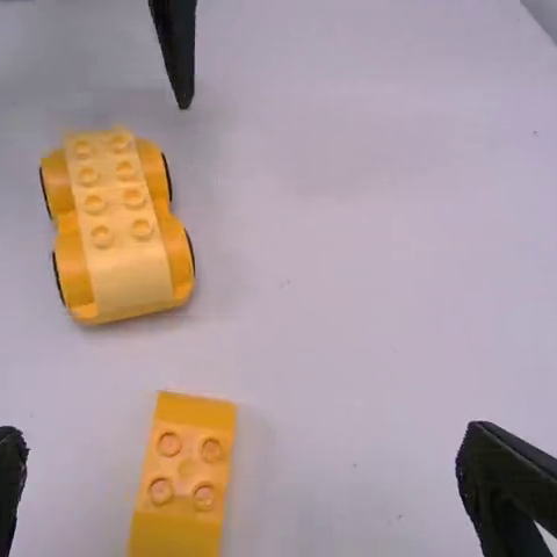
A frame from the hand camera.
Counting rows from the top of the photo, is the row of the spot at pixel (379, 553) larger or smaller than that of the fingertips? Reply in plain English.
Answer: The row number is larger for the spot at pixel (379, 553).
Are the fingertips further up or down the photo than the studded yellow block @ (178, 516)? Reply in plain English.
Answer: The fingertips are further up in the photo.
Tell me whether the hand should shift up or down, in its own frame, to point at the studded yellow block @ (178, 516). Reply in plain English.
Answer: In the tool frame, the vertical direction toward the studded yellow block @ (178, 516) is down.
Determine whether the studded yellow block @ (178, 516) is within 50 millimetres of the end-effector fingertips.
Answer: No.
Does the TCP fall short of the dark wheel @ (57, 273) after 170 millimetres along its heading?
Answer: No.
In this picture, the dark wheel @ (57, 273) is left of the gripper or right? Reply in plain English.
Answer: Compared with the jaws, the dark wheel @ (57, 273) is off to the left.
